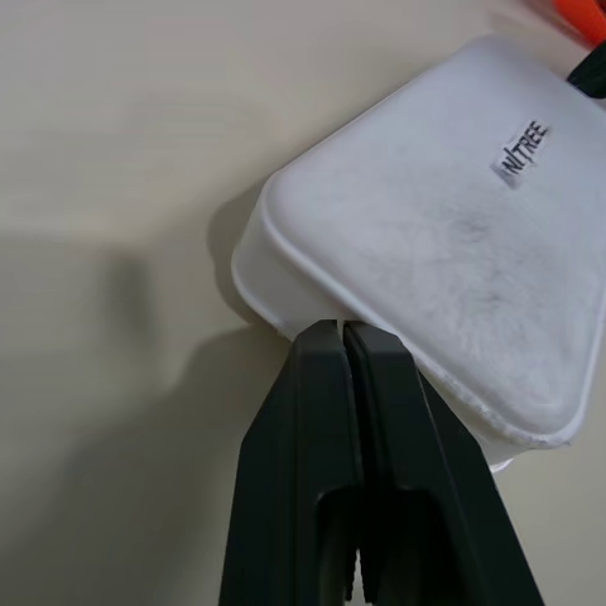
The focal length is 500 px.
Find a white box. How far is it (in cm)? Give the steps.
Position in the image: (456, 220)
Opposite edges: (323, 141), (604, 321)
Apparent span = √((604 − 323)² + (321 − 141)²) = 334 px
True span ≈ 8.0 cm
Depth = focal length × true span / apparent span = 500 × 8.0 / 334 = 12.0 cm
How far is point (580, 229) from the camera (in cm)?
13.8
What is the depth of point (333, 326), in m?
0.09
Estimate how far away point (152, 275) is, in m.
0.12
